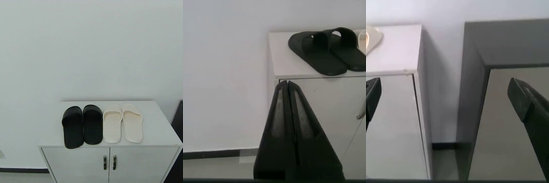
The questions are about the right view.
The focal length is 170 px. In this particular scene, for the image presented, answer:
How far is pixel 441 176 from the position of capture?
78.7 cm

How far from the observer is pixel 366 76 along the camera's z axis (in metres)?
0.318

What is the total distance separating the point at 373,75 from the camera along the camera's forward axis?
31.9cm

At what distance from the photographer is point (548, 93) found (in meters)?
0.408
